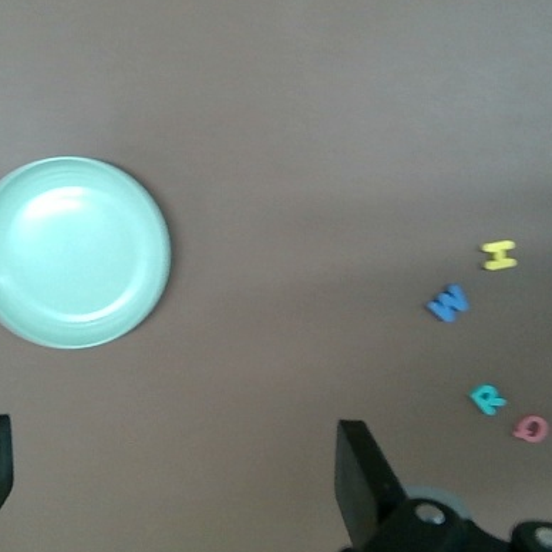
how far r the fingers from the mint green plate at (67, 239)
[inches]
Around 17.6in

